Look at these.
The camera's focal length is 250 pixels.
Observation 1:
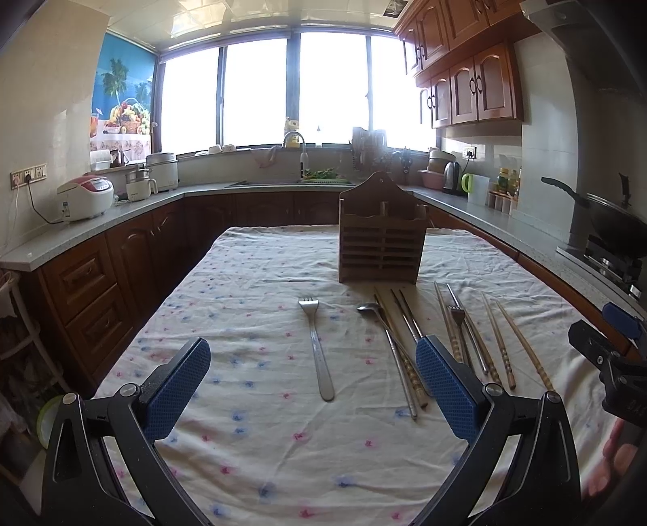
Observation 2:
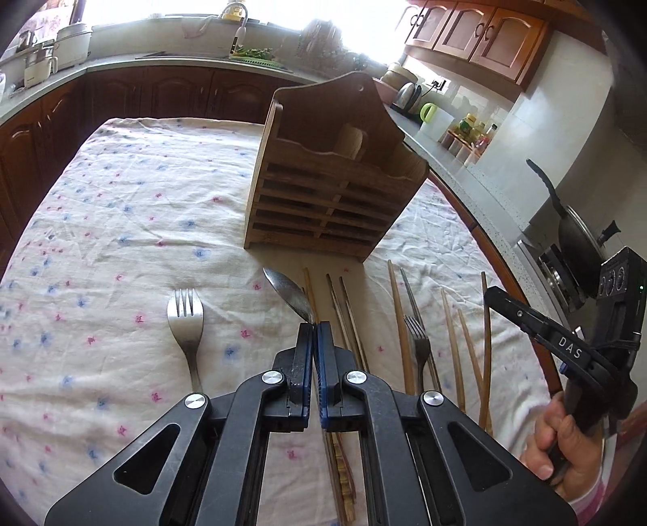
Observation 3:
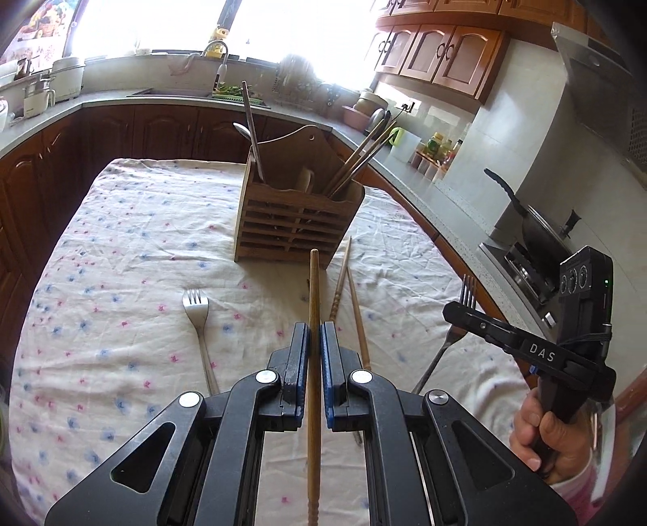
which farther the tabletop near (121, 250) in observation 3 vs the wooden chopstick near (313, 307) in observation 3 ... the tabletop
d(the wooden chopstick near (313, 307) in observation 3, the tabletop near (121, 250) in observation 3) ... 0.3m
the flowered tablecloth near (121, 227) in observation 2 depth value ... 0.2m
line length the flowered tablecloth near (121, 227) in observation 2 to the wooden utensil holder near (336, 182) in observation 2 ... 0.2m
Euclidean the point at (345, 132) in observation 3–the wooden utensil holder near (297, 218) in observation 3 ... 1.1m
